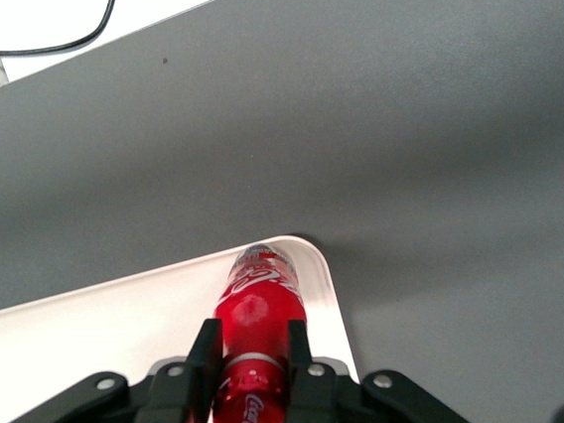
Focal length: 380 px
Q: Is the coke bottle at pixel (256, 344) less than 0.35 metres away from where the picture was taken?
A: Yes.
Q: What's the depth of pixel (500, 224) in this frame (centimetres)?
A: 30.4 centimetres.
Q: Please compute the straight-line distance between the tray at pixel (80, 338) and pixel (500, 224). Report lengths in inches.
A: 14.3 inches.
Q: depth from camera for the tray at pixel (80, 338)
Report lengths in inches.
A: 12.9 inches.
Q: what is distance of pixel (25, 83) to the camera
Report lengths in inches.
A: 12.7 inches.
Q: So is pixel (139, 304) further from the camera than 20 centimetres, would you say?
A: Yes.
